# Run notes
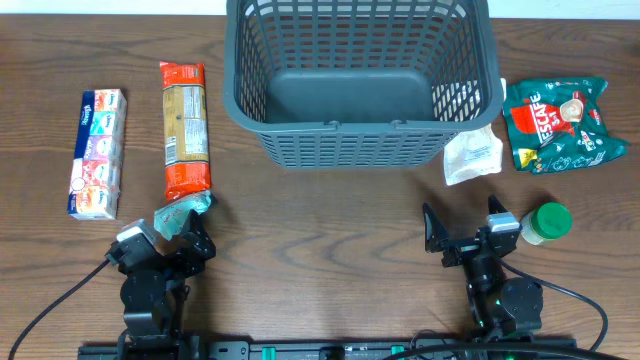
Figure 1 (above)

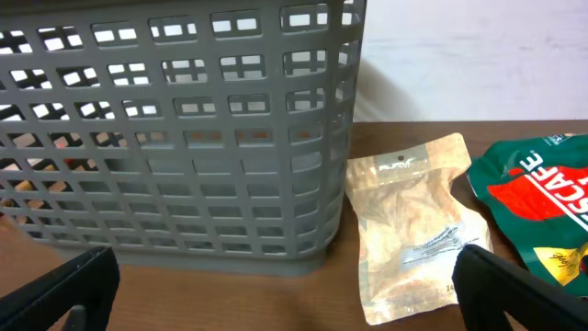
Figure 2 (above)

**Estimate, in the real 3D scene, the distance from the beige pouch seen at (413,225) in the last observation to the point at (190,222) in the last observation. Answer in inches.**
8.5in

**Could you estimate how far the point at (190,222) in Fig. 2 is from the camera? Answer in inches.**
9.9in

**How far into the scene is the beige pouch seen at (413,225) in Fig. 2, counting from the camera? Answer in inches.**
11.8in

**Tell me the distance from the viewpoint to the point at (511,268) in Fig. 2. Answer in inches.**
3.0in

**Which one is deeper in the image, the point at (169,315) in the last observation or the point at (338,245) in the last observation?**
the point at (338,245) in the last observation

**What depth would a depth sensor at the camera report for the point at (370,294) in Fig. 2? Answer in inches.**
10.3in

